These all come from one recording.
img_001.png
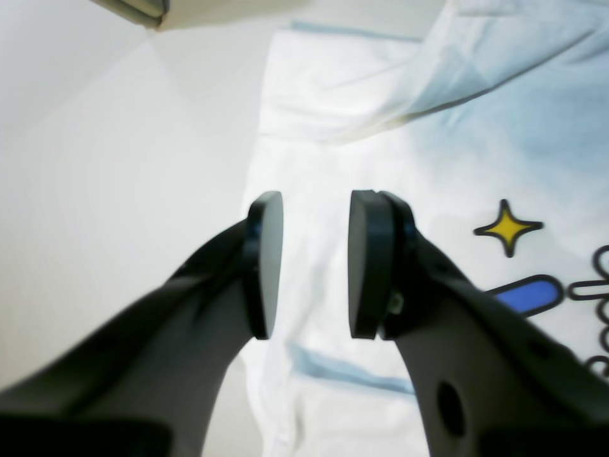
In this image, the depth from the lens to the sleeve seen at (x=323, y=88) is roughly 21.9 cm.
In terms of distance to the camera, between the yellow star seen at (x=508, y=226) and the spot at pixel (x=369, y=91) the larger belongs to the spot at pixel (x=369, y=91).
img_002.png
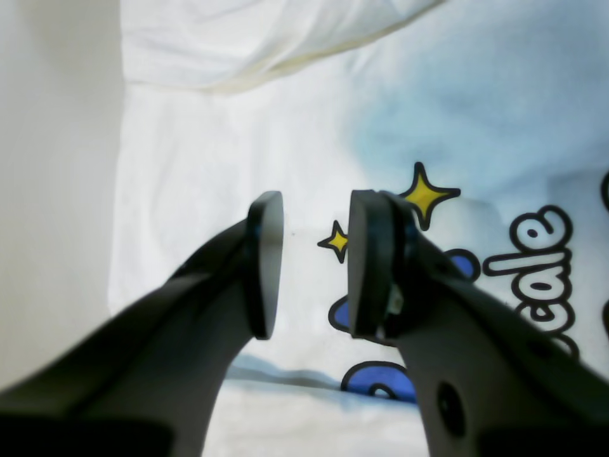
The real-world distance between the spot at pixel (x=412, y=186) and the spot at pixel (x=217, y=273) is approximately 11.1 cm.
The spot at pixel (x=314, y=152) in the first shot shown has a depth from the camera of 22.6 cm.
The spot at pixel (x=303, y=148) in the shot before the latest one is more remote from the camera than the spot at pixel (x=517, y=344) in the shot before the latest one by 17.2 cm.
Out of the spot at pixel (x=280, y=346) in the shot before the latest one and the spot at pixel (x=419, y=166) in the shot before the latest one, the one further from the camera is the spot at pixel (x=280, y=346) in the shot before the latest one.
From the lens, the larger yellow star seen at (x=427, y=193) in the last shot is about 15.9 cm away.
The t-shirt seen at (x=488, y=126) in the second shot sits 14.7 cm from the camera.
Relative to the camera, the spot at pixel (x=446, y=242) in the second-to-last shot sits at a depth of 19.8 cm.
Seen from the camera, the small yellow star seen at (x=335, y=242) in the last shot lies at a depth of 17.7 cm.
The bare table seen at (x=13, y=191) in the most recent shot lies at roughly 24.7 cm from the camera.
